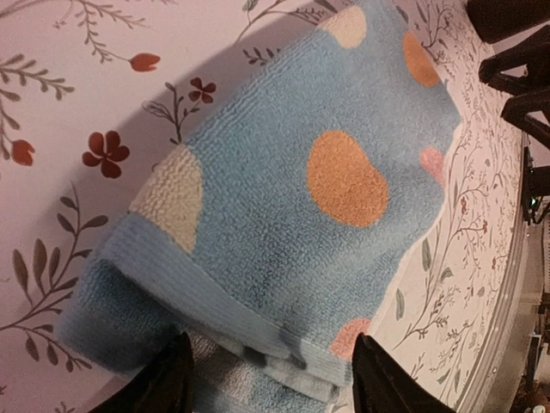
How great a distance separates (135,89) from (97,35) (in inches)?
1.16

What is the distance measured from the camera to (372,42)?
147 millimetres

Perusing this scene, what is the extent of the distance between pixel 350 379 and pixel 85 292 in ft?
0.386

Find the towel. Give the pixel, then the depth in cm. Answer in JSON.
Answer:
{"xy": [326, 198], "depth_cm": 11.5}

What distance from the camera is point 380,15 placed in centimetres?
15.2

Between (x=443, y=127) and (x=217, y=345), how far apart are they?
0.203 metres

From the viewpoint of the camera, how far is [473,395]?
0.261m

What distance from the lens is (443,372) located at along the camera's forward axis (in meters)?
0.207

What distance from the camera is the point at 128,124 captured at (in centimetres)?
9.5

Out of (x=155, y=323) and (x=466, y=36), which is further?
(x=466, y=36)

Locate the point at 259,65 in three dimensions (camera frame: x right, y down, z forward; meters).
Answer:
(-0.006, -0.063, 0.126)

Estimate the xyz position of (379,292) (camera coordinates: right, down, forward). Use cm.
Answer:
(5.3, 4.4, 13.4)

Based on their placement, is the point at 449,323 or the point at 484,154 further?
the point at 484,154

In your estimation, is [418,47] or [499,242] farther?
[499,242]

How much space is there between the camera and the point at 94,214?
87mm

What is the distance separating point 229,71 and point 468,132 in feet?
0.892

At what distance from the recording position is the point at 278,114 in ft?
0.335

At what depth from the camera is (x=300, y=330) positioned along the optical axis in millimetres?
104
